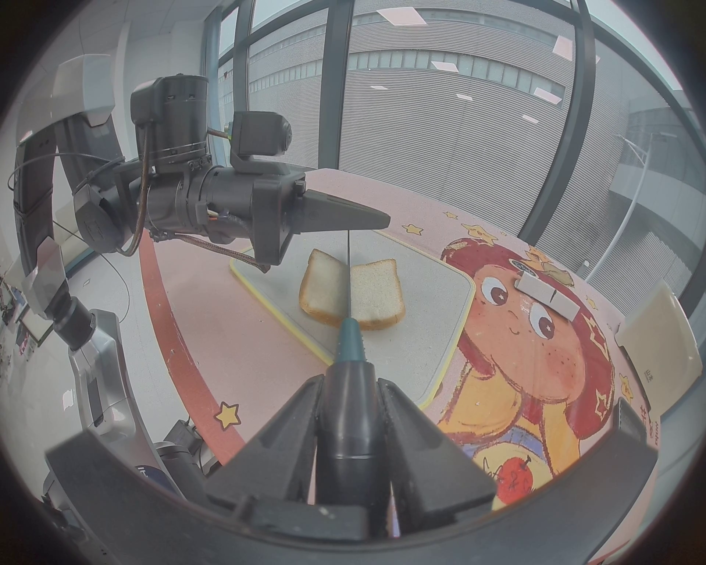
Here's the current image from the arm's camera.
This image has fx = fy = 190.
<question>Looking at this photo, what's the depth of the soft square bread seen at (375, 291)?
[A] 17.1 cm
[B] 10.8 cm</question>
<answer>A</answer>
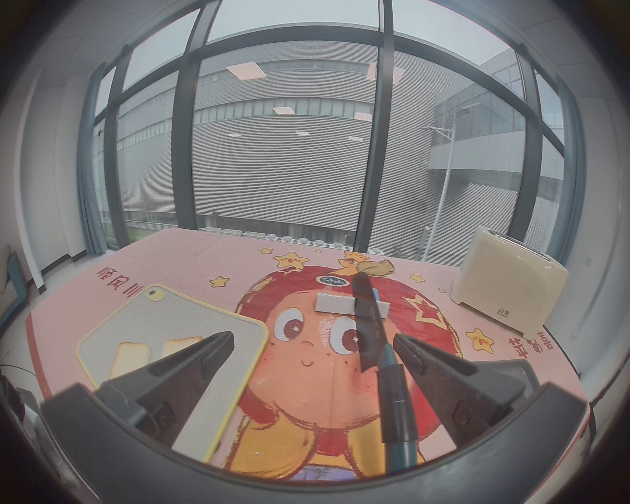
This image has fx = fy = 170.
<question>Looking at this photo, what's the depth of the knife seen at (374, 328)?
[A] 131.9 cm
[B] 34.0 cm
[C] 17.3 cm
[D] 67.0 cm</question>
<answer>C</answer>
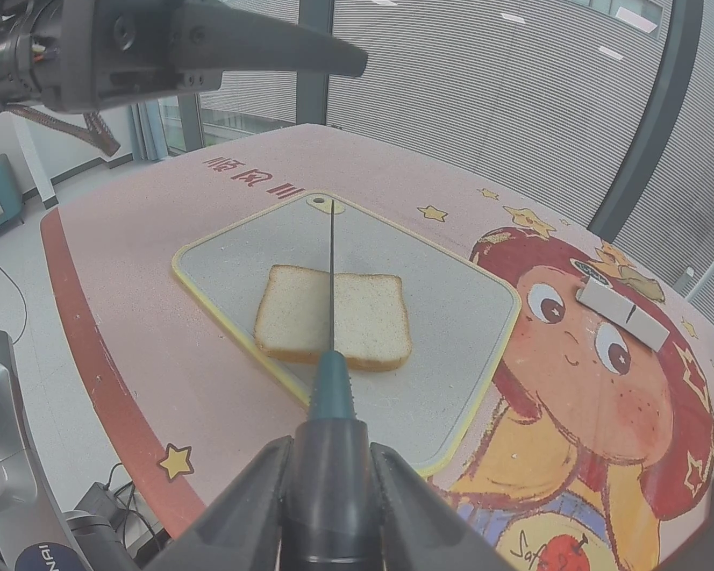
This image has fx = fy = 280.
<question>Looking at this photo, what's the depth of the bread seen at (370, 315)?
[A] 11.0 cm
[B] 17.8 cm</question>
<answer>B</answer>
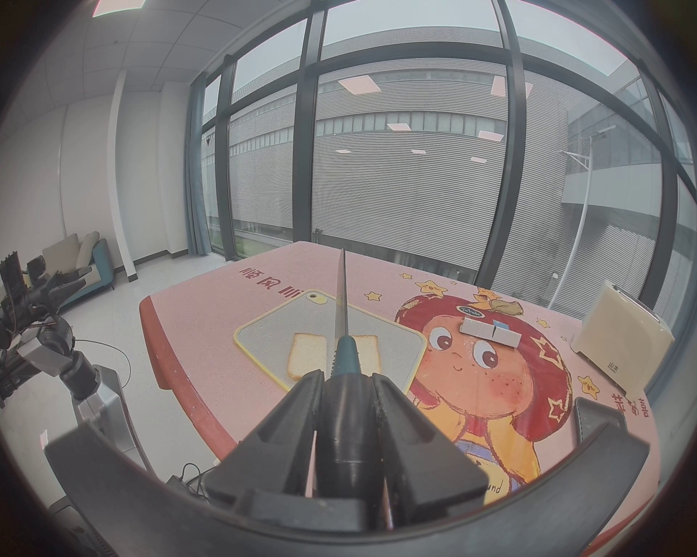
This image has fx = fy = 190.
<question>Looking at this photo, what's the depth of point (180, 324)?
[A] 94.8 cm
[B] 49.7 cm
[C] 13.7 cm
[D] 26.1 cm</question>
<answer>D</answer>
